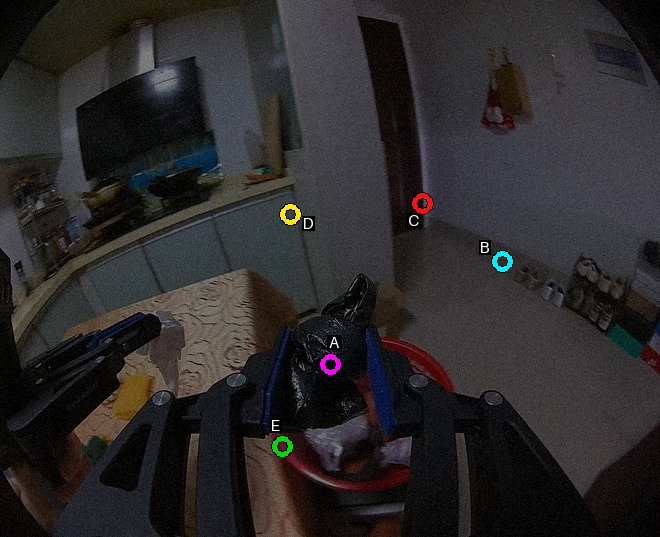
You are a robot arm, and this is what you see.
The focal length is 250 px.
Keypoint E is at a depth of 0.7 feet.
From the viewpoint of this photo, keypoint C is 7.4 feet away.
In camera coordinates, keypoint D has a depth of 3.8 feet.
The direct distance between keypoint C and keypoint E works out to 7.8 feet.
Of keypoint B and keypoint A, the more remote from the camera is keypoint B.
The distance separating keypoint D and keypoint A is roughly 3.6 feet.
